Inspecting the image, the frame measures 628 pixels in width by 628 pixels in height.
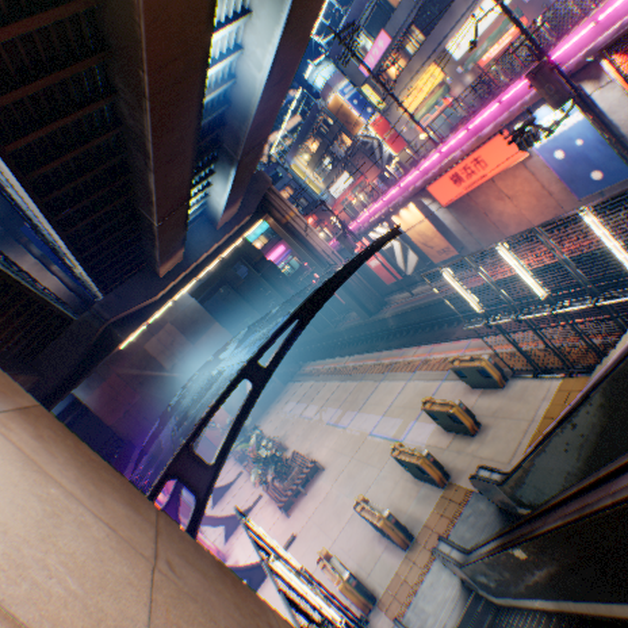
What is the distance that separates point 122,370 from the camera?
39152 mm

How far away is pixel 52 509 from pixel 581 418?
6.04m

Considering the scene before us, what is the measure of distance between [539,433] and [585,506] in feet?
33.7

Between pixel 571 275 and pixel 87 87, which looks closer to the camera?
pixel 571 275

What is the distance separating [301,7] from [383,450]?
660 inches

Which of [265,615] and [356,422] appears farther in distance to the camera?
[356,422]

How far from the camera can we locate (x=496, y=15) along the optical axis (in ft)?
81.6

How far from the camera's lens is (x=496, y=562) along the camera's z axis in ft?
21.4

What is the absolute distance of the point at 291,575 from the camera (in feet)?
27.5

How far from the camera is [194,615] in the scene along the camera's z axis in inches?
116

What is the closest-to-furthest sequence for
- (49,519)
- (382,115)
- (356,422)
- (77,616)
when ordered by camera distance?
(77,616) < (49,519) < (356,422) < (382,115)

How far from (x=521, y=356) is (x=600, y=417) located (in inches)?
421

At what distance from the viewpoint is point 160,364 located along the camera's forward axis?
4013 cm

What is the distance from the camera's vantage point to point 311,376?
3786 centimetres

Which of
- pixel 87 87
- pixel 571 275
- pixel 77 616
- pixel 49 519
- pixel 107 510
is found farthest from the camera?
pixel 87 87

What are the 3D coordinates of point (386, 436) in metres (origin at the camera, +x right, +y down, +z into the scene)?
(3.20, 5.23, 19.25)

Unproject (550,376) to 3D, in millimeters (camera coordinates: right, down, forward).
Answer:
(7478, 1942, 13462)

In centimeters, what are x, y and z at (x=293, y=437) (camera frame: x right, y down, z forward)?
(-127, 793, 2937)

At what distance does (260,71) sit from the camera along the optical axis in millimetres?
15805

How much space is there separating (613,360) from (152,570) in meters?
5.18

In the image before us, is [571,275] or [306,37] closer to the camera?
[571,275]

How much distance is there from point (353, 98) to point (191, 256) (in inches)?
987

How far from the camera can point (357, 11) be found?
102 feet
